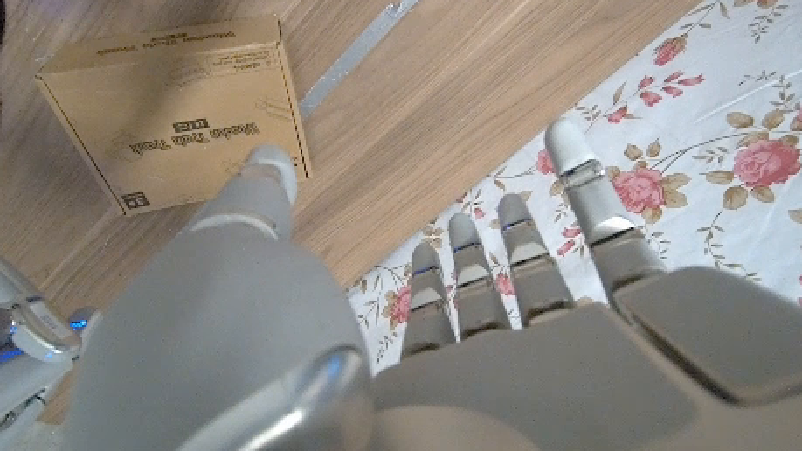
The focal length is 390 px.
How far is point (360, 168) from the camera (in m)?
0.526
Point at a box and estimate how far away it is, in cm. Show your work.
Pixel: (172, 98)
Endpoints: (69, 136), (294, 91)
Size in the image = √((294 - 69)² + (136 - 91)²) = 229 px
Real size ≈ 20.2 cm
Depth = focal length × real size / size in the image = 390 × 20.2 / 229 = 34.4 cm
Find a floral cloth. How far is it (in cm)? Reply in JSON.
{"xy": [769, 126], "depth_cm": 37.5}
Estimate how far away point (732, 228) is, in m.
0.352
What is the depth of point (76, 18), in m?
0.354
